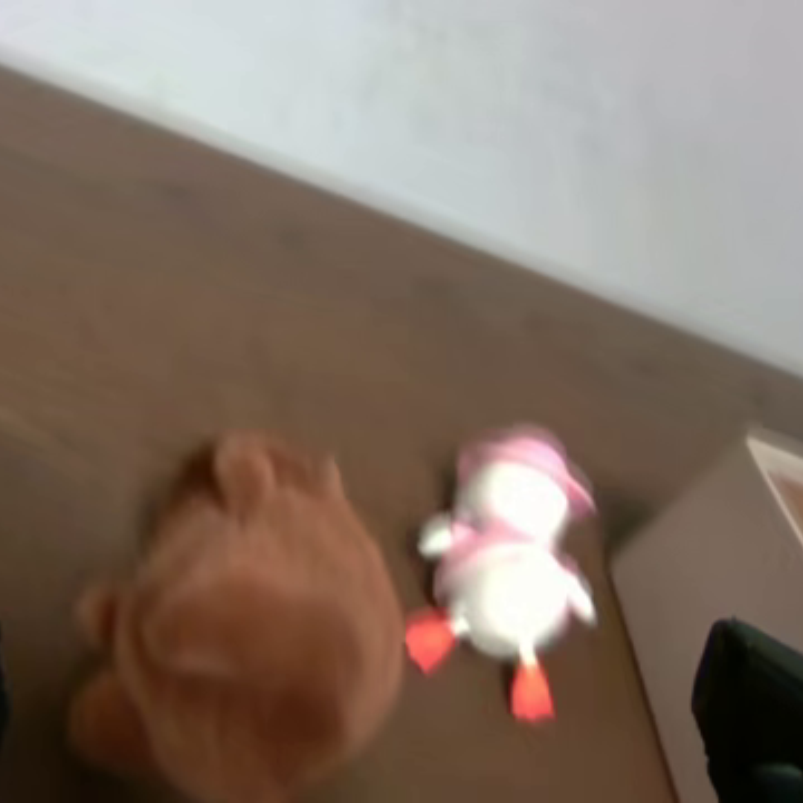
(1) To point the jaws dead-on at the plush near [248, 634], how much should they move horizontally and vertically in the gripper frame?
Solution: 0.022 m to the left and 0.059 m down
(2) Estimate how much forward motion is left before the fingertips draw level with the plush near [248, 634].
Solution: 0.066 m
